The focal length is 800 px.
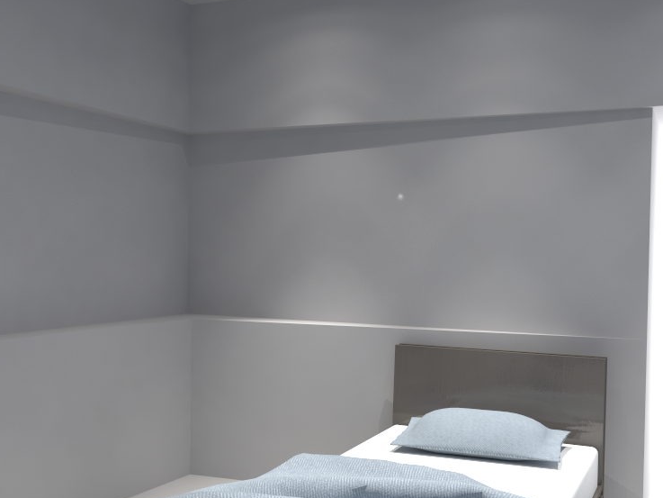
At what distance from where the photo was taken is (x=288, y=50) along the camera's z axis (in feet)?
14.9

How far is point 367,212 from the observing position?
4.42 metres

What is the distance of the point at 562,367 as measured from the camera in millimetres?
3753

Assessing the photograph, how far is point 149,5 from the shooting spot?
441 centimetres

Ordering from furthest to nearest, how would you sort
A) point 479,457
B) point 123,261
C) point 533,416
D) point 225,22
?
point 225,22 → point 123,261 → point 533,416 → point 479,457

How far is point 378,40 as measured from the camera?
432 centimetres

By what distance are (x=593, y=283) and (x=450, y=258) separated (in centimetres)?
73

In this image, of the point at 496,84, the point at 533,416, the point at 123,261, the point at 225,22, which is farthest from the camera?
the point at 225,22

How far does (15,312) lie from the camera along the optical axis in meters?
3.68

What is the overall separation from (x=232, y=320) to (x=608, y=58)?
239cm

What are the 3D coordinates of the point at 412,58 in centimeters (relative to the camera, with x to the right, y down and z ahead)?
(43, -100, 424)

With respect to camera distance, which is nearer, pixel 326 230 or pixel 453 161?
pixel 453 161

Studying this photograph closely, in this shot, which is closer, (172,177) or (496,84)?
(496,84)

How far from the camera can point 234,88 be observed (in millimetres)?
4660

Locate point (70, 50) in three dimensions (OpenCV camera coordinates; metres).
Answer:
(-1.25, -0.95, 3.84)

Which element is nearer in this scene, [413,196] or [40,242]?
[40,242]

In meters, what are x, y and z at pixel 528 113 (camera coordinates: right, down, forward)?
(0.99, -0.67, 4.03)

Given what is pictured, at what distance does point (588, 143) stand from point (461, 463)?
66.7 inches

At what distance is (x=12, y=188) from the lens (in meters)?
3.66

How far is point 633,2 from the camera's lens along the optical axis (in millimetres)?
3814

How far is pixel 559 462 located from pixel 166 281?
2.48 meters

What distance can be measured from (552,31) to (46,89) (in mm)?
2440

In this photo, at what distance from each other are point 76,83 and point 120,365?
1.42m
